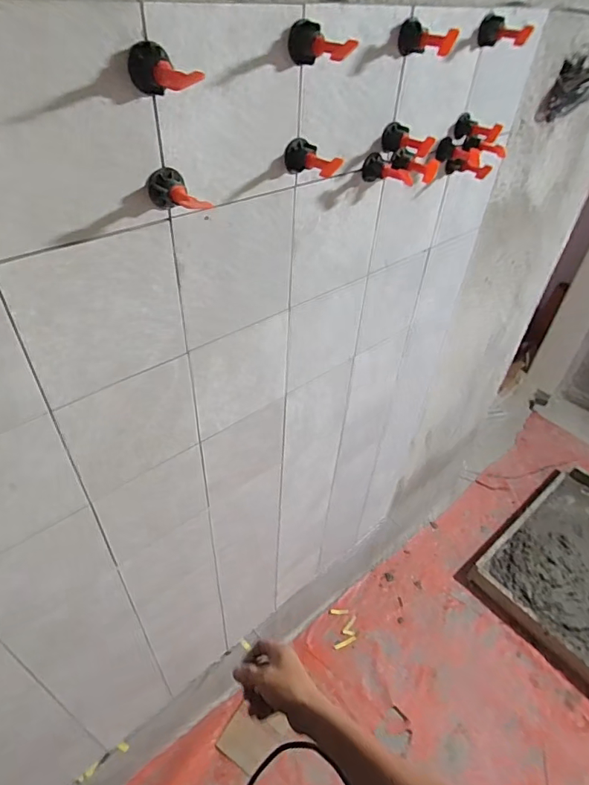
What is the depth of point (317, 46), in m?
0.381
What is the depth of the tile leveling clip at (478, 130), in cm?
62.5
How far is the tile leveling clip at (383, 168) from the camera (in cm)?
53.3
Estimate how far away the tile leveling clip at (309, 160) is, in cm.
45.8
